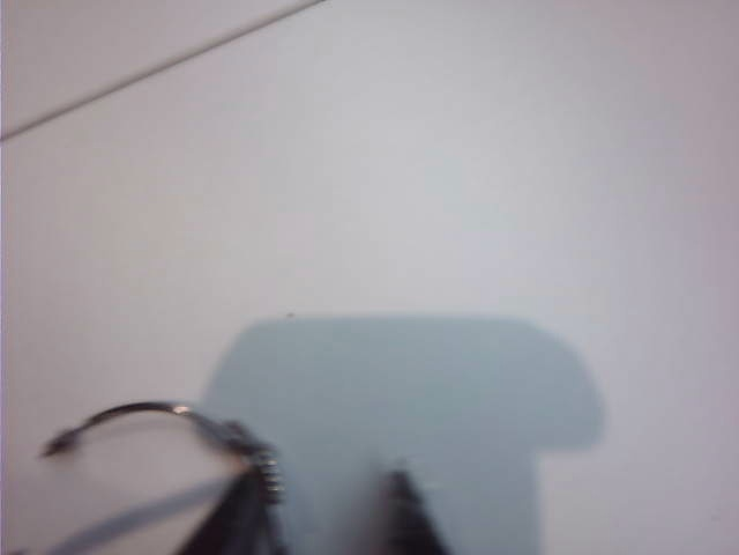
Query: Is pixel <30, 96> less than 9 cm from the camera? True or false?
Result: False.
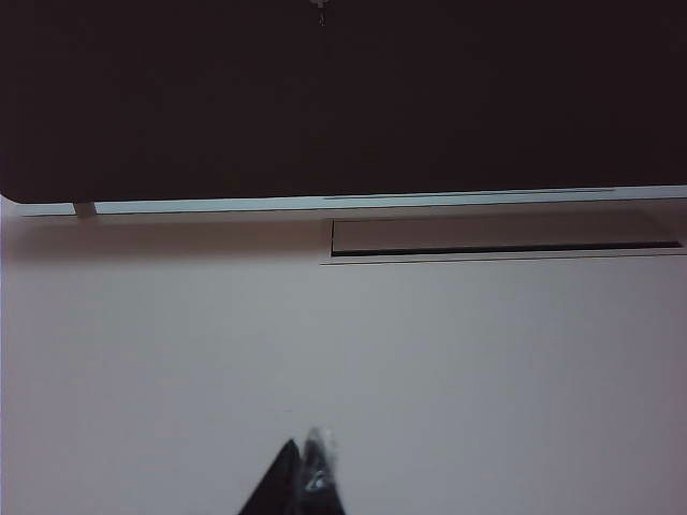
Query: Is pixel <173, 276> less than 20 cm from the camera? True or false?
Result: False.
